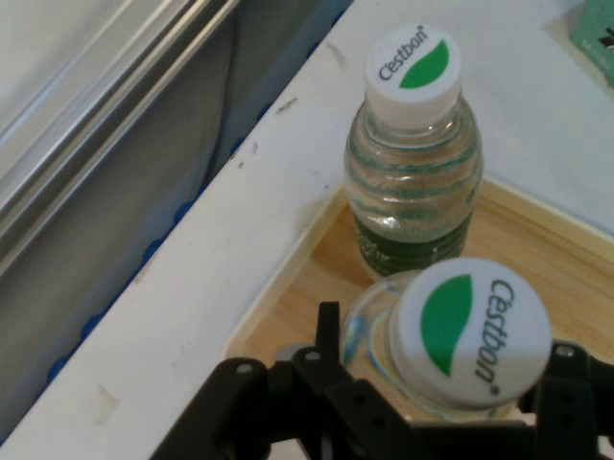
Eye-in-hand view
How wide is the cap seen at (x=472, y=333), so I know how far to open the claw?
About 3.7 cm across.
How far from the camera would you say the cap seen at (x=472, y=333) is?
Somewhere near 13.5 cm.
